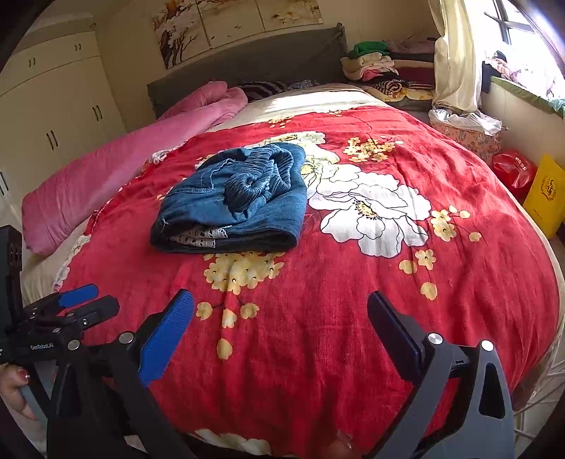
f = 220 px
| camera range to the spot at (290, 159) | 29.0 centimeters |
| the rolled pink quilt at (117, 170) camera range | 59.1 centimeters |
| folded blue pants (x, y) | (237, 201) |
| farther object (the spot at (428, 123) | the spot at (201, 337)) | The spot at (428, 123) |
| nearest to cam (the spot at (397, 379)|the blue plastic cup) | No blue plastic cup visible |
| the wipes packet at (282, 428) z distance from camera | Not in this picture |
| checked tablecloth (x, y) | No checked tablecloth in view |
